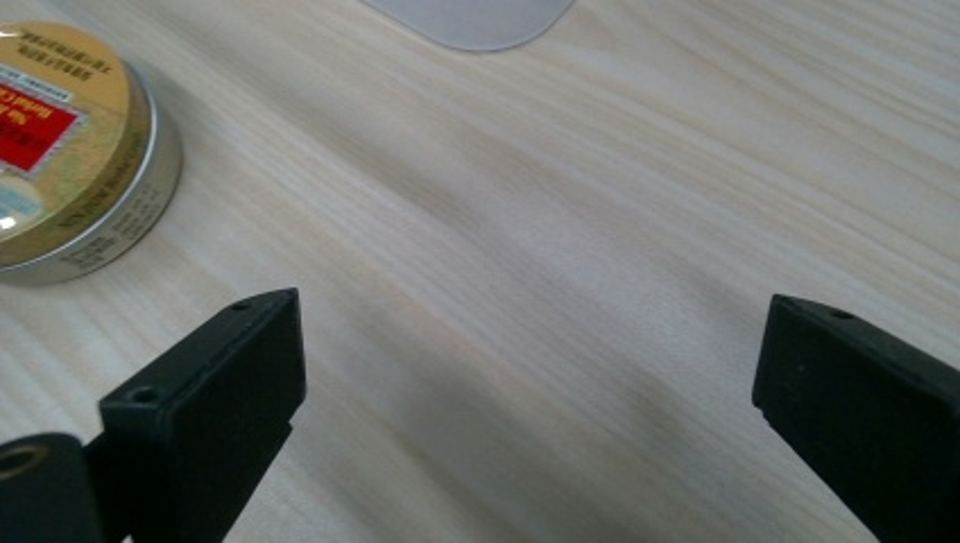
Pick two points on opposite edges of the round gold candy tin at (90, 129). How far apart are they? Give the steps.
Actual size ≈ 6.3 cm
Opposite edges: (90, 37), (90, 270)
Size in the image = 270 - 37 = 233 px
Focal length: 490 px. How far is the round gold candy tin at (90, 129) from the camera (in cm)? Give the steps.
Distance = focal length · actual size / size in the image = 490 · 6.3 / 233 = 13.2 cm
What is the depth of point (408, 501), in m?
0.11
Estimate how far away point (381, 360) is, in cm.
12.4
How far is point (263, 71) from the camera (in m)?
0.16
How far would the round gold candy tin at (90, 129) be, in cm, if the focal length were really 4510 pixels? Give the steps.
Distance = focal length · actual size / size in the image = 4510 · 6.3 / 233 = 121.9 cm
